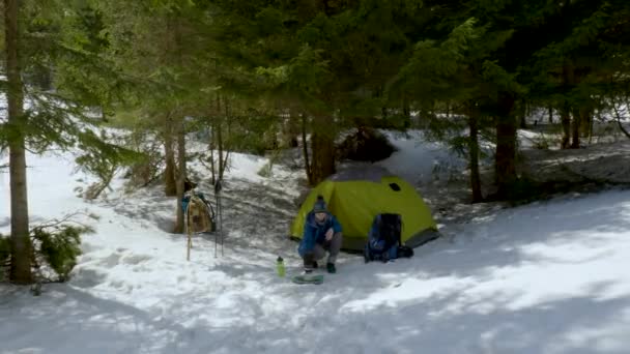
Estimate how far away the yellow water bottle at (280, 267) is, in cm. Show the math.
Endpoints: (278, 256), (282, 277)
Real size ~ 32.5 cm
Apparent size = sqrt((282 - 278)**2 + (277 - 256)**2) = 21 px
Focal length ~ 460 px
Depth = focal length * real size / apparent size = 460 * 32.5 / 21 = 711.9 cm
